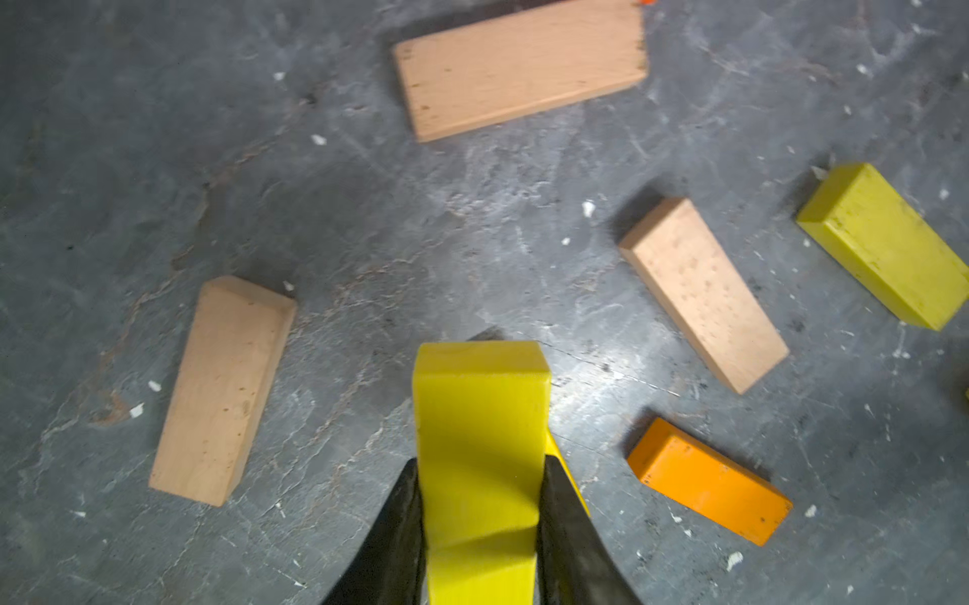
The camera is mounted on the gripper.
1. What is the distance between the camera and the yellow block @ x=482, y=385? Round it.
I'd say 7 cm.
2. The orange block @ x=671, y=461 — how wide is it in reality? Round it.
Roughly 3 cm.
3. please estimate depth for the orange block @ x=671, y=461
Round it.
Maybe 16 cm.
